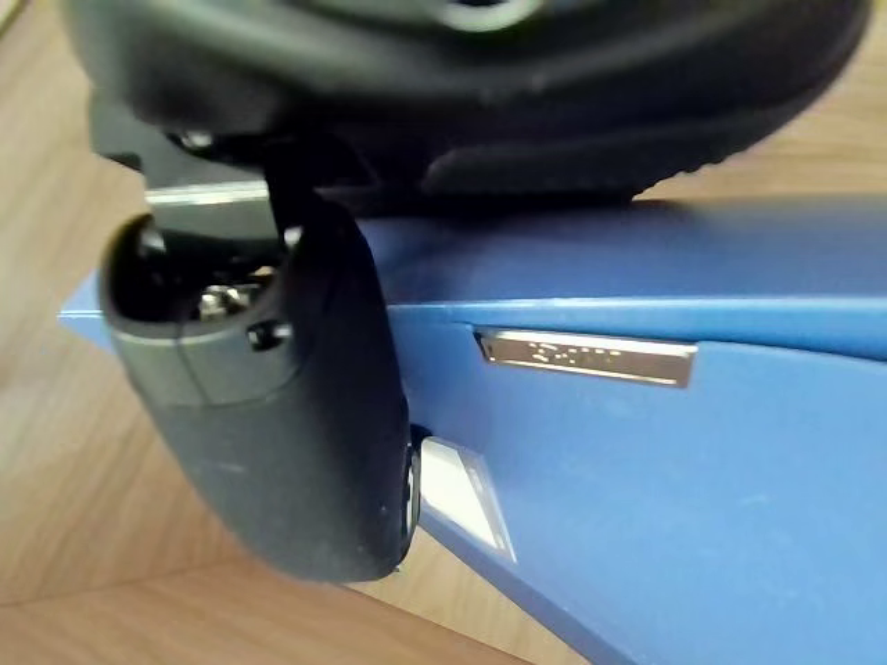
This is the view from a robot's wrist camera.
(1) How far does the camera sit from the small metal plate at <582, 358>?
(a) 0.016 meters
(b) 0.064 meters
(c) 0.008 meters
(d) 0.032 meters
Solution: b
(2) Please estimate the real-world length of the small metal plate at <582, 358>, taking its longest visible dimension.
(a) 0.032 meters
(b) 0.016 meters
(c) 0.008 meters
(d) 0.004 meters
Solution: a
